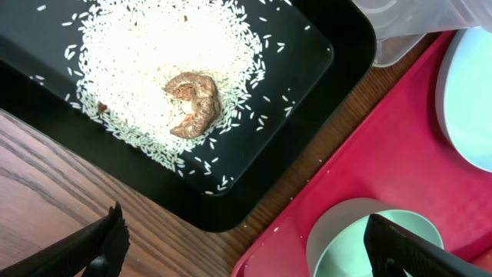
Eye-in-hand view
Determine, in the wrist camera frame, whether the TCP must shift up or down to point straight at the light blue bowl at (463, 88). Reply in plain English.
As shown by the wrist cam, the gripper reaches the light blue bowl at (463, 88) in aim by moving up.
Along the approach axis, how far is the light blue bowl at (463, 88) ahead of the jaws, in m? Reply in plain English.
In the gripper's forward direction, the gap from the tips to the light blue bowl at (463, 88) measures 0.156 m.
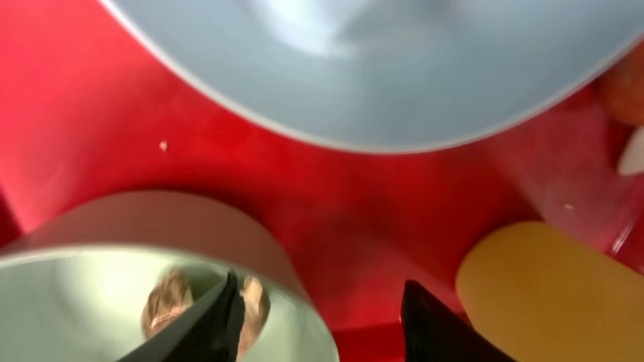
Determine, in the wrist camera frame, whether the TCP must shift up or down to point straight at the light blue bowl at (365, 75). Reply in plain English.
As shown by the wrist cam, the gripper reaches the light blue bowl in aim by moving up.
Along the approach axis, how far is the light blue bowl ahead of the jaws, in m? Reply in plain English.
In the gripper's forward direction, the gap from the tips to the light blue bowl measures 0.035 m.
